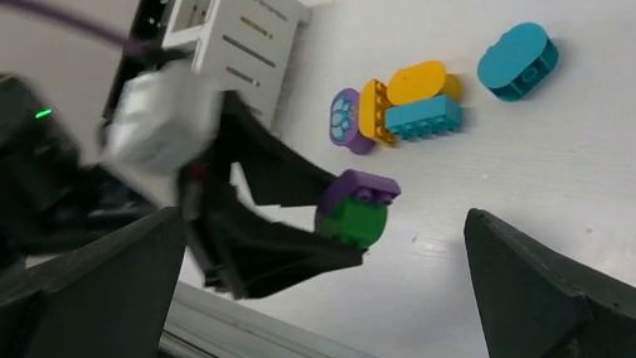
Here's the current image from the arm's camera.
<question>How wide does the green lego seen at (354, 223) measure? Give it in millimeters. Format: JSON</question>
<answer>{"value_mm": 35}</answer>
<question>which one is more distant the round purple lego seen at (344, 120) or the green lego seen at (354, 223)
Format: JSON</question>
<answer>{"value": "round purple lego"}</answer>
